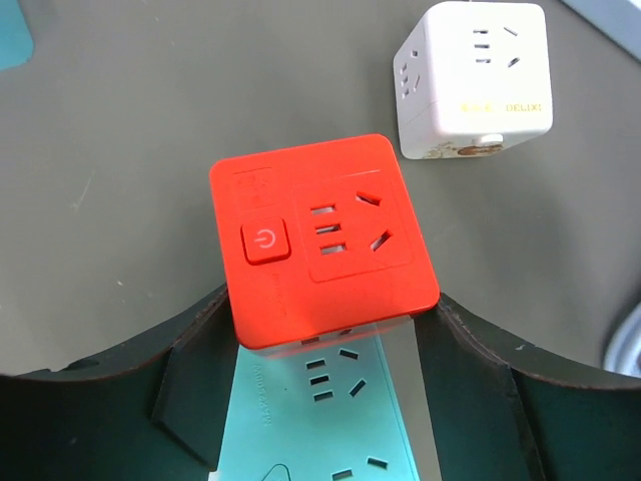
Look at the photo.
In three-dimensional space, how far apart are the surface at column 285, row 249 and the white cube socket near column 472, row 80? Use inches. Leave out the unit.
4.5
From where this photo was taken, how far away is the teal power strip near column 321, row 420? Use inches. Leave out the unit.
6.2
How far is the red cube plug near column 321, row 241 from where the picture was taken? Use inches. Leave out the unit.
4.4
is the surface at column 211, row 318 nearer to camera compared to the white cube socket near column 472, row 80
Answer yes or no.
Yes.
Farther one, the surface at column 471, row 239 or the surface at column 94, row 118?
surface at column 471, row 239
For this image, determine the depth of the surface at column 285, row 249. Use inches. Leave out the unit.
4.3
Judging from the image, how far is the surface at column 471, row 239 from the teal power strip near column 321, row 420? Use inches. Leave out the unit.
5.1
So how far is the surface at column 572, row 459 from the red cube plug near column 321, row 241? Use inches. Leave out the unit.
3.0
